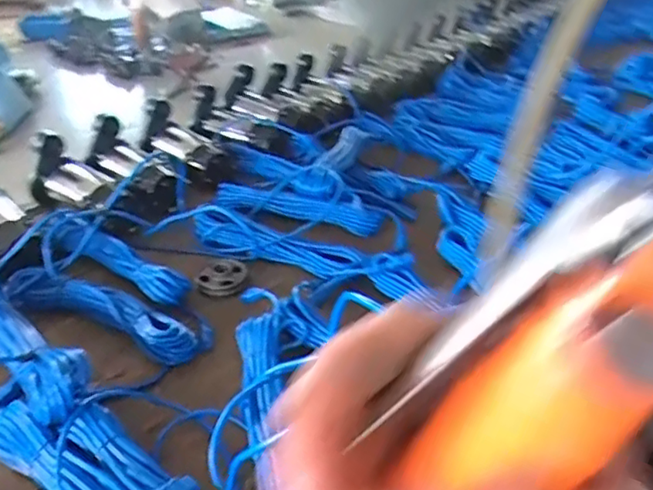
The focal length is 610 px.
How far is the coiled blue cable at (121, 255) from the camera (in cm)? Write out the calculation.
Edge pixels: (54, 225), (184, 298)
Physical span ≈ 25.7 cm
Apparent span = √((184 - 54)² + (298 - 225)²) = 149 px
Depth = focal length × physical span / apparent span = 610 × 25.7 / 149 = 105.2 cm
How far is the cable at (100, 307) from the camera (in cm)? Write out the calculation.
Edge pixels: (11, 275), (200, 351)
Physical span ≈ 31.7 cm
Apparent span = √((200 - 11)² + (351 - 275)²) = 204 px
Depth = focal length × physical span / apparent span = 610 × 31.7 / 204 = 94.8 cm
